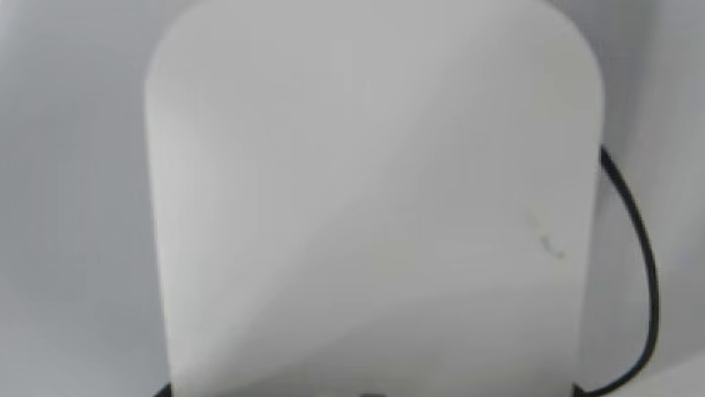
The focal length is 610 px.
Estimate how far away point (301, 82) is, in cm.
8.3
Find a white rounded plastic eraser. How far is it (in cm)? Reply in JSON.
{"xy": [375, 168], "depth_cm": 8.5}
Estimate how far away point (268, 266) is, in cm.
8.8
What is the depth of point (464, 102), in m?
0.08
